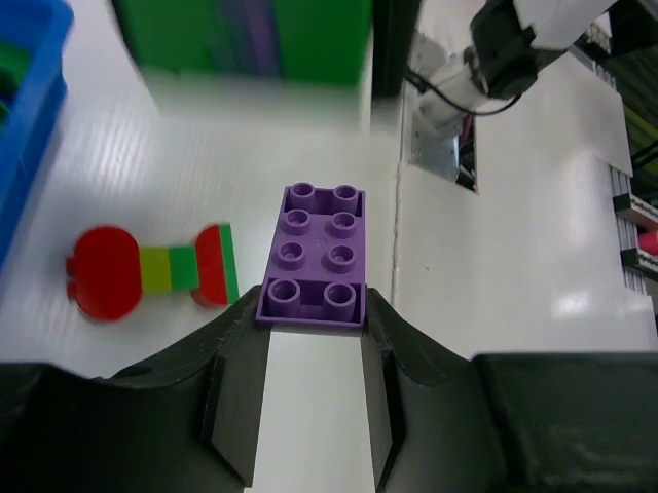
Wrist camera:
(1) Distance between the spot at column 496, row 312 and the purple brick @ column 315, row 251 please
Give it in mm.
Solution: Roughly 420 millimeters in a straight line.
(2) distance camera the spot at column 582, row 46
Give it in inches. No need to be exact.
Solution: The camera is 34 inches from the spot at column 582, row 46.
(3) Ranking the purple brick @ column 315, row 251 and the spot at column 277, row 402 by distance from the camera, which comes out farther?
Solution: The spot at column 277, row 402, by depth.
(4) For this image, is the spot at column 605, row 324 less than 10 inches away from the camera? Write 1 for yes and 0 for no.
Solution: 0
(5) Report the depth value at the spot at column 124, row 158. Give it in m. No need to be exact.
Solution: It's 0.31 meters away.
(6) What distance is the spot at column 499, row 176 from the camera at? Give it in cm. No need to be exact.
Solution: It's roughly 56 centimeters from the lens.
